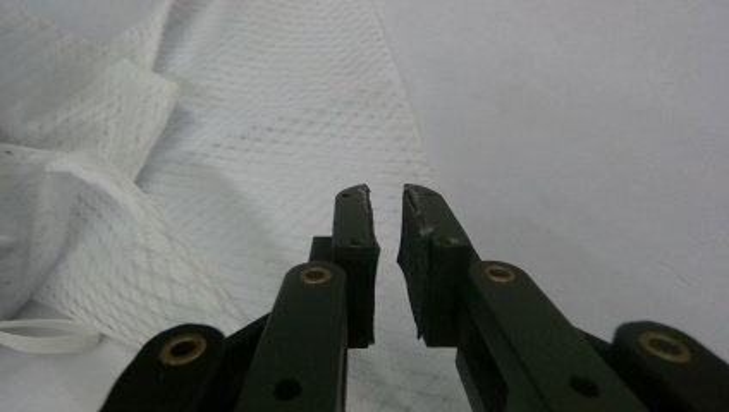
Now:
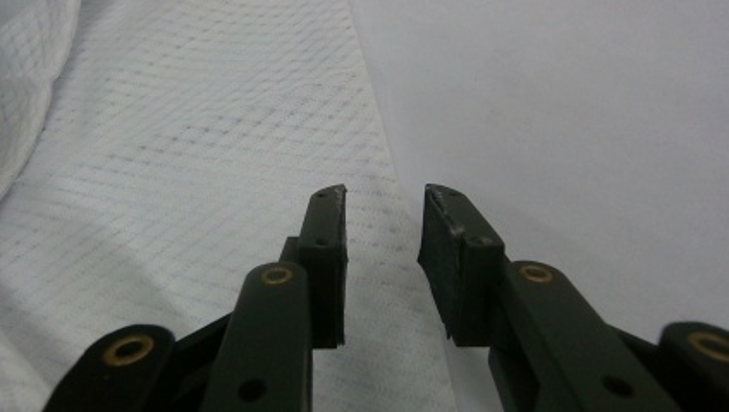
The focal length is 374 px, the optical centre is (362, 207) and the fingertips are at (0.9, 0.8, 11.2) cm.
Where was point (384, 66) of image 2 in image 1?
[413, 74]
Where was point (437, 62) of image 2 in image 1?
[457, 71]
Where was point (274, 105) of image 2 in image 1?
[324, 107]
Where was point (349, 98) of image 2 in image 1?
[387, 101]
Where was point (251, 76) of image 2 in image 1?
[307, 82]
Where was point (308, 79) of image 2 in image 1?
[352, 86]
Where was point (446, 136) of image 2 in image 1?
[467, 134]
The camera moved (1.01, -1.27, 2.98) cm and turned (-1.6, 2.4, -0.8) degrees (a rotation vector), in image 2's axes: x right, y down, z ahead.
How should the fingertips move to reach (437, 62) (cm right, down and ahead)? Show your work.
In image 1: (457, 71)
Lens distortion: small
Corrected for the turn = (457, 71) rotated by (1.6, -2.4, 0.8) degrees = (443, 62)
Shift in x = 443 - 437 = 6 px, too small to triangulate
Depth: about 15.1 cm
Right of the camera = (x - centre x) * depth / focal length = (437 - 362) * 15.1 / 374 = 3.0 cm
Down from the camera = (y - centre y) * depth / focal length = (62 - 207) * 15.1 / 374 = -5.9 cm
From the fingertips = (right, down, depth) - fingertips = (3.0, -5.9, 15.1) - (0.9, 0.8, 11.2) = (2.1, -6.7, 3.9) cm
Would the fingertips close on that exact spot? no
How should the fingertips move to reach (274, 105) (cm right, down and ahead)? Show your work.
In image 1: (324, 107)
Lens distortion: small
Corrected for the turn = (324, 107) rotated by (1.6, -2.4, 0.8) degrees = (309, 95)
Shift in x = 309 - 274 = 35 px
Pixels from centre = 309 - 362 = -53 px
Depth = (focal length * move right - pixels from centre * move ahead) / shift = (374 * 1.01 - (-53) * 2.98) / 35 = (377.74 - (-157.94)) / 35 = 535.68 / 35 = 15.3 cm
Right of the camera = (x - centre x) * depth / focal length = (274 - 362) * 15.3 / 374 = -3.6 cm
Down from the camera = (y - centre y) * depth / focal length = (105 - 207) * 15.3 / 374 = -4.2 cm
From the fingertips = (right, down, depth) - fingertips = (-3.6, -4.2, 15.3) - (0.9, 0.8, 11.2) = (-4.5, -5.0, 4.1) cm
Would the fingertips close on that exact spot? no
